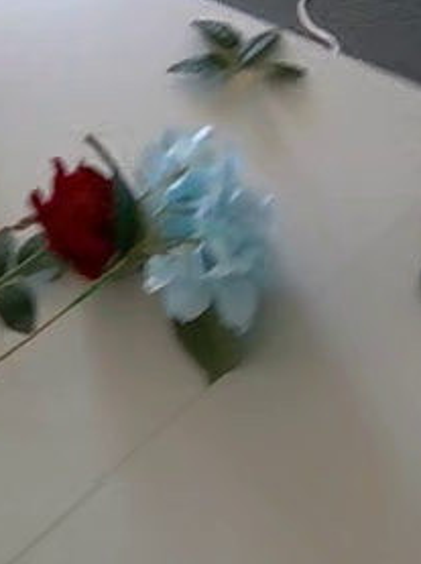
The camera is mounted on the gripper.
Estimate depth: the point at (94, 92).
31.0 inches.
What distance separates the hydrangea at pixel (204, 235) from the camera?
20.5 inches.
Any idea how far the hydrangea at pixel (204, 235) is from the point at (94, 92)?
12.8 inches.
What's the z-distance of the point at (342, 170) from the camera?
25.0 inches.
